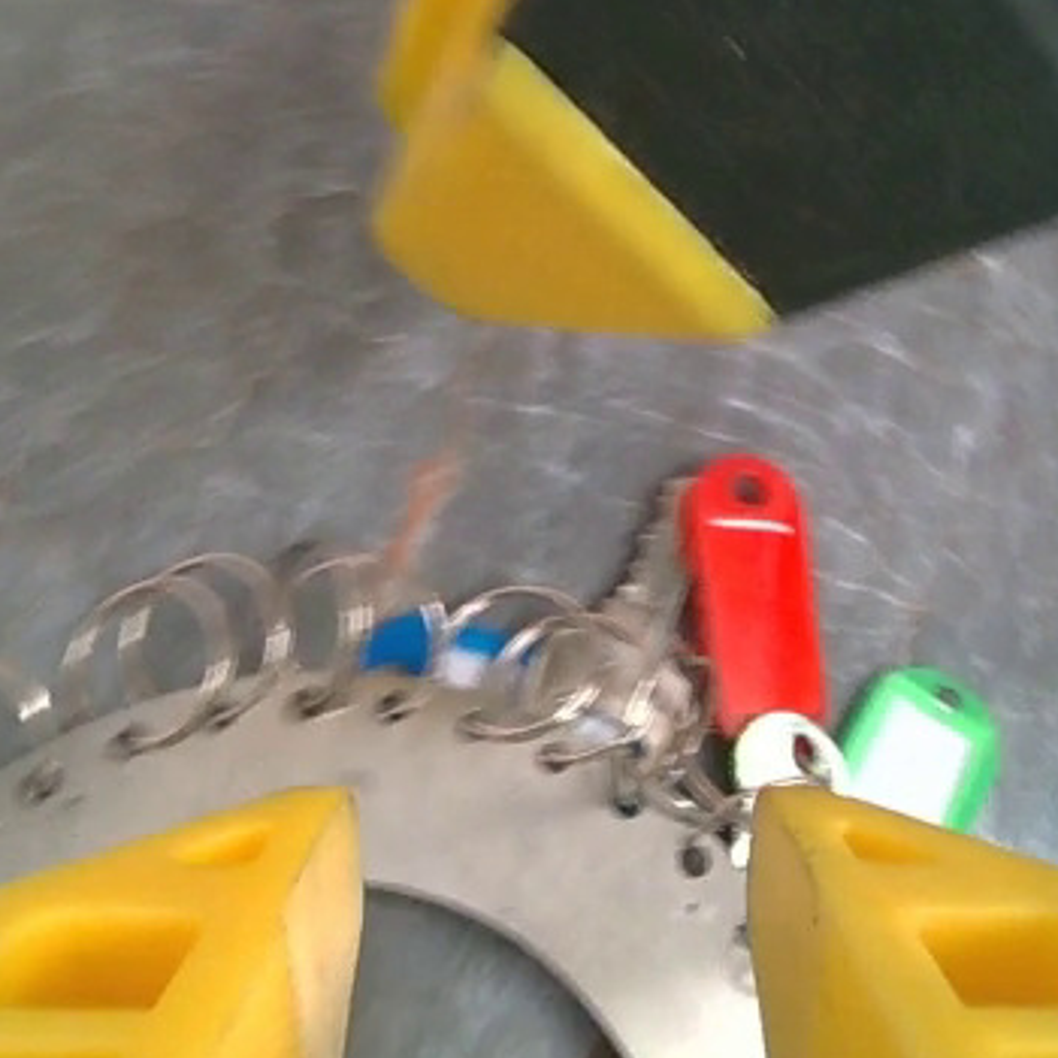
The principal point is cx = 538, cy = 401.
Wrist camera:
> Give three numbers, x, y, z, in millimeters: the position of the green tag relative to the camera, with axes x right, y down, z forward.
[59, 52, 182]
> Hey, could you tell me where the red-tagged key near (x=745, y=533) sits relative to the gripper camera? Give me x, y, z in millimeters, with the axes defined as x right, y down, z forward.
[33, 21, 189]
